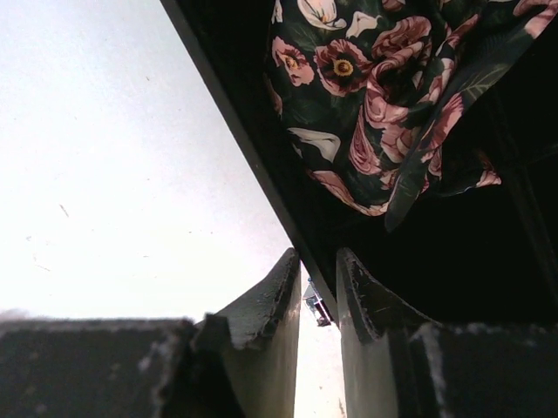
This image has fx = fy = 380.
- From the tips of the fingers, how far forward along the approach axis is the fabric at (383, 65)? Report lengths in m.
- The fabric at (383, 65) is 0.015 m ahead.
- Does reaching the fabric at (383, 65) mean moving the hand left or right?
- Right, I think.
